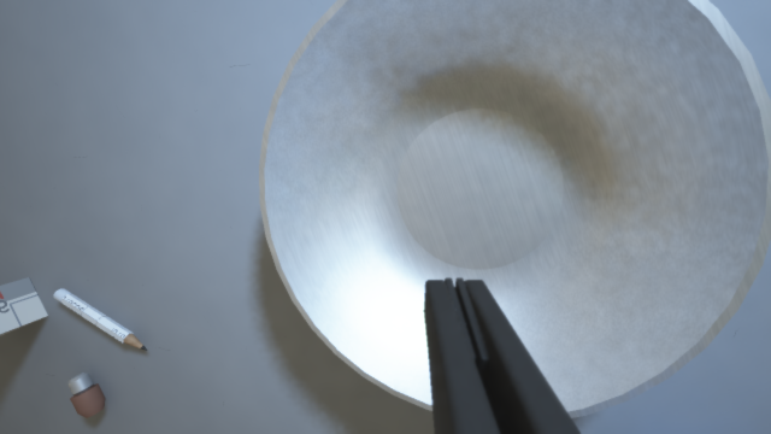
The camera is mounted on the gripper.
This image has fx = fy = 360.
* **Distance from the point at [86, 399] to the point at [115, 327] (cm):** 7.4 cm
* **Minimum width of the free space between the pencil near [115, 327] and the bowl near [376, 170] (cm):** 18.2 cm
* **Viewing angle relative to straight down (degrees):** 21 deg
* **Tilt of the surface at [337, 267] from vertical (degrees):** 43 deg
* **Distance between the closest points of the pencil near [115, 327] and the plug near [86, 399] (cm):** 5.3 cm
